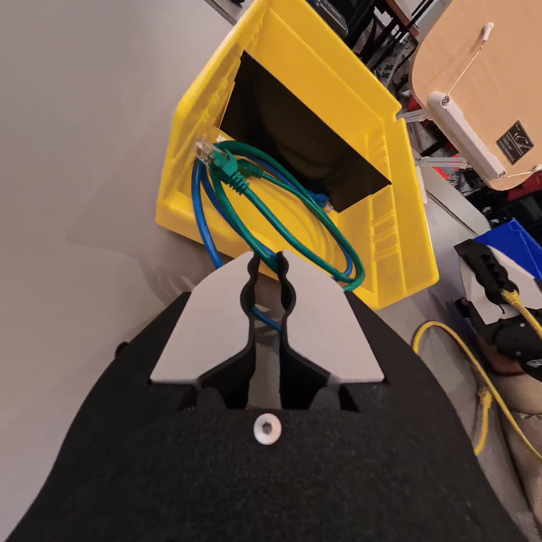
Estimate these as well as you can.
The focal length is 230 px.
[request] What is the distance between the camera and the point at (325, 304), in cm? Just the number.
[reply] 8.8
[request] Tell me by how much the point at (325, 201) is farther from the camera than the point at (167, 292). Measure in cm. Just the number.
[reply] 12.2
[request] Answer this for the image: the point at (183, 316) closer to the camera than the point at (46, 363)? (Y/N)
[reply] Y
[request] For this image, determine the depth of the point at (114, 336). Measure in cm. Just the number.
[reply] 14.4
[request] Could you work out the distance between the point at (270, 30) and the point at (325, 201), in cm? Just the number.
[reply] 20.7
[request] Distance of the point at (270, 30) from the lens, in cm? Just the number.
[reply] 26.6
[request] What is the true 3D distance from the point at (46, 363) to the point at (114, 336), in cm? Just the number.
[reply] 3.2
